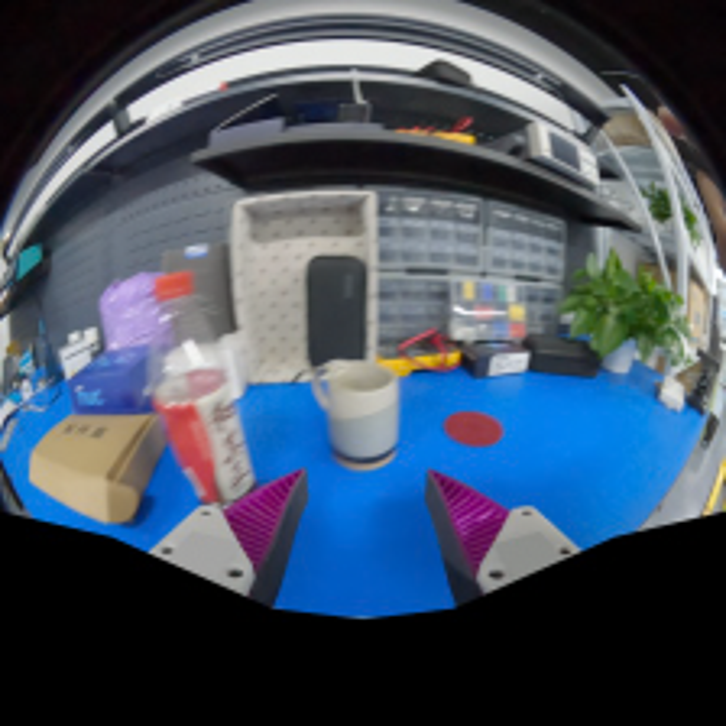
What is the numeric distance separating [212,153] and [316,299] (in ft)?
1.102

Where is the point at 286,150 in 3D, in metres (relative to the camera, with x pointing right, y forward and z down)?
(-0.139, 0.384, -0.374)

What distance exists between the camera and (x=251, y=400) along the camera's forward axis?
46.6 centimetres

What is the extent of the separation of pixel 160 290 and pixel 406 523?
0.282 metres

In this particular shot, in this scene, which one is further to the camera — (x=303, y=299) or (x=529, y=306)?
(x=529, y=306)

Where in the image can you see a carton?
(92, 461)

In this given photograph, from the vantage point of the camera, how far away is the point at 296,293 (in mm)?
544

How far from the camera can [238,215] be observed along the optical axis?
40.7 cm

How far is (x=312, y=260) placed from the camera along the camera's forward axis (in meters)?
0.458

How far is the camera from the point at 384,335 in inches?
24.17

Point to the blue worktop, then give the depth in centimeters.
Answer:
(568, 455), 29.7 centimeters

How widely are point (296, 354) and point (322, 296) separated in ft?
0.547

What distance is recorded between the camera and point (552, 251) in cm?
58.5

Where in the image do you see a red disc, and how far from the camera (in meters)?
(474, 426), 0.388 meters

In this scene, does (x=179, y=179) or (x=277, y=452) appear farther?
(x=179, y=179)

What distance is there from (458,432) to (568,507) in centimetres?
19.4

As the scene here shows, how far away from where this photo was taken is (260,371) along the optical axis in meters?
0.547

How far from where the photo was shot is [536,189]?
510 millimetres

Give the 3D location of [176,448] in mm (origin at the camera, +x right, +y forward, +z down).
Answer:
(-142, 172, 66)

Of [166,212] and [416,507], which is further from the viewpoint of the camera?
[166,212]

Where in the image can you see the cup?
(361,413)
